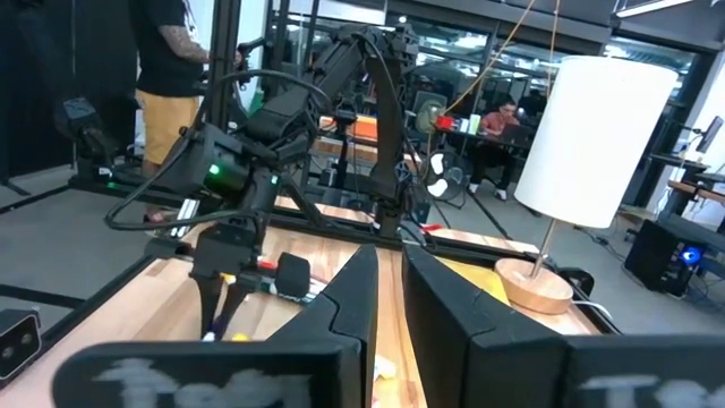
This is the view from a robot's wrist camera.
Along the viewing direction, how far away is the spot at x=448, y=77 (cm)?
around 451.5 centimeters
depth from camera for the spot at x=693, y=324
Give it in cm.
around 253.0 centimeters
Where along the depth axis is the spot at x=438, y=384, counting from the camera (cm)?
around 7.7 centimeters
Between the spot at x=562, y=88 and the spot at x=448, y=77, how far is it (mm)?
around 4218 millimeters
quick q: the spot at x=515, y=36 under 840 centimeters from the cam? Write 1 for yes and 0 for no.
1
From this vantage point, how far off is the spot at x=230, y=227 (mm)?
around 384 millimeters
